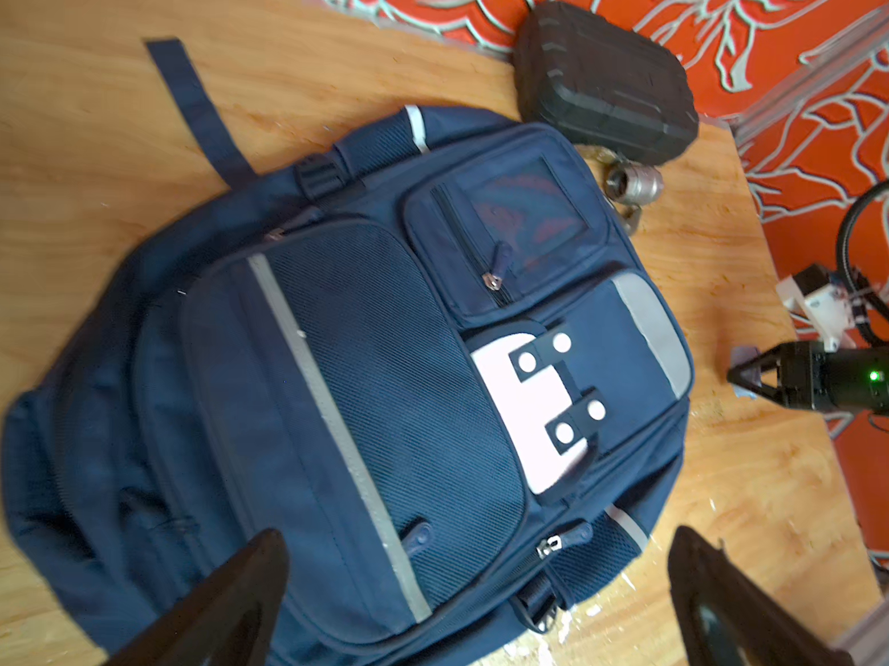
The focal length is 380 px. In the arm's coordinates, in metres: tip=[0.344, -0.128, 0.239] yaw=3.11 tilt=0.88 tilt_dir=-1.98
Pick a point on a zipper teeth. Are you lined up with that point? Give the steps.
Zipper teeth: at (502, 297)
Spot straight below the gripper: (366, 506)
Offset right in the picture ≈ 0.101 m
Offset up in the picture ≈ 0.145 m
Picture right, in the arm's axes = (cos(yaw), sin(yaw)) = (cos(3.11), sin(3.11)) = (-1.000, 0.032)
Picture up, in the arm's axes = (-sin(yaw), cos(yaw)) = (-0.032, -1.000)
Move = offset right × picture right + offset up × picture up = 0.101 × (-1.000, 0.032) + 0.145 × (-0.032, -1.000) = (-0.106, -0.142) m
New position = tip + move = (0.344, -0.128) + (-0.106, -0.142) = (0.238, -0.270) m
Distance to move = √((-0.106)² + (-0.142)²) = 0.177 m
Lined up (within 0.02 m)? 0.177 ≥ 0.02, so no
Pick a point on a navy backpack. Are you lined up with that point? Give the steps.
Navy backpack: at (380, 362)
Spot straight below the gripper: (366, 506)
Offset right in the picture ≈ 0.004 m
Offset up in the picture ≈ 0.082 m
Picture right, in the arm's axes = (cos(yaw), sin(yaw)) = (cos(3.11), sin(3.11)) = (-1.000, 0.032)
Picture up, in the arm's axes = (-sin(yaw), cos(yaw)) = (-0.032, -1.000)
Move = offset right × picture right + offset up × picture up = 0.004 × (-1.000, 0.032) + 0.082 × (-0.032, -1.000) = (-0.007, -0.082) m
New position = tip + move = (0.344, -0.128) + (-0.007, -0.082) = (0.337, -0.210) m
Distance to move = √((-0.007)² + (-0.082)²) = 0.082 m
Lined up (within 0.02 m)? 0.082 ≥ 0.02, so no
